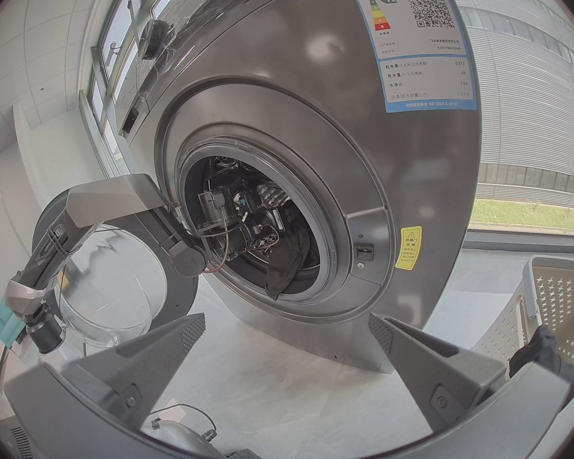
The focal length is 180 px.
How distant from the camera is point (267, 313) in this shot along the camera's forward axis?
43.8 centimetres

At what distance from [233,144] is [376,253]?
0.658 feet

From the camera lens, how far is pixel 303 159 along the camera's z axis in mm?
160

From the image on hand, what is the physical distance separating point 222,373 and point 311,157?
0.716 metres

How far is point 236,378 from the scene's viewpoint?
475 millimetres

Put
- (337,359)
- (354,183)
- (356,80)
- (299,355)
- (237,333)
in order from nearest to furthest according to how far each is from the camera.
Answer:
(356,80), (354,183), (337,359), (299,355), (237,333)

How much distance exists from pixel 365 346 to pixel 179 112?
0.524 meters

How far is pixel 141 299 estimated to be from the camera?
284 mm

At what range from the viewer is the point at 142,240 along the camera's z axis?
322 millimetres

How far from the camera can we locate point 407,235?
14.6 centimetres

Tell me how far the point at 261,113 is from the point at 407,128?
125mm

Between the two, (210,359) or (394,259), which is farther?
(210,359)

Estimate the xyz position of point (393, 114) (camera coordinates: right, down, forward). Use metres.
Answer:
(0.075, -0.080, 0.099)

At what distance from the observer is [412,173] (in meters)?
0.116

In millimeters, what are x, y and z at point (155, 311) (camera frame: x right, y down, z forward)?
(-314, 199, 340)

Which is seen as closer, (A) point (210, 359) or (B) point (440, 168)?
(B) point (440, 168)

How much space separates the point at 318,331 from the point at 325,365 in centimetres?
21.9

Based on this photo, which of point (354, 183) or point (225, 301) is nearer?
point (354, 183)

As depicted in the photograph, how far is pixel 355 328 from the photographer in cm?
28.4

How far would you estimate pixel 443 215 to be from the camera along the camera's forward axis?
0.119 metres

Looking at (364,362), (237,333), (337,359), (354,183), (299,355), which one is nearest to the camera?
(354,183)

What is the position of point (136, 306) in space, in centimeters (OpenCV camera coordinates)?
(-31.5, 16.3, 28.0)

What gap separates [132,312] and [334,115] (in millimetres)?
480
